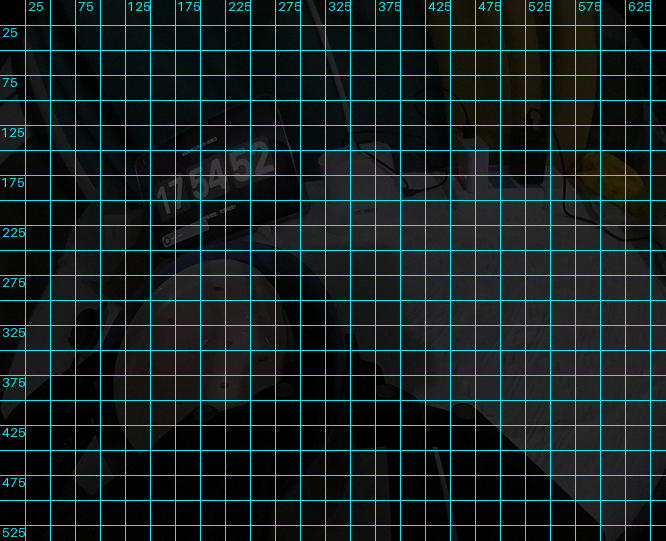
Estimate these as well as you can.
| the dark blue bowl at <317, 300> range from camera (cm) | 12 |
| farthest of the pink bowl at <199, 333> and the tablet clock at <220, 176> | tablet clock |
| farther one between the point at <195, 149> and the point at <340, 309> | point at <195, 149> |
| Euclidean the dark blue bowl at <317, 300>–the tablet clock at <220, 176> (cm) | 28 |
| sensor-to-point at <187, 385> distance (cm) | 14 |
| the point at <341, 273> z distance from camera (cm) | 26 |
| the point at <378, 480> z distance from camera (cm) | 13 |
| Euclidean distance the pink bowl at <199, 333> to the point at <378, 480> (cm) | 16 |
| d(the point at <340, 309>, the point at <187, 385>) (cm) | 14 |
